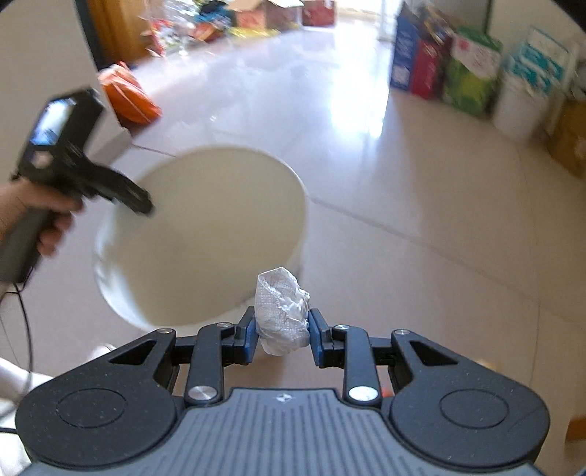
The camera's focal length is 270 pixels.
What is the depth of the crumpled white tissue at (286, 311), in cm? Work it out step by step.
Real size: about 2.4 cm
Edge pixels: (254, 311), (308, 311)
Apparent size = 308 - 254 = 54 px
Depth = focal length * real size / apparent size = 270 * 2.4 / 54 = 12.0 cm
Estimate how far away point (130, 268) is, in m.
0.299
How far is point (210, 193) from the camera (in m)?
0.342
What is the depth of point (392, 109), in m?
0.826
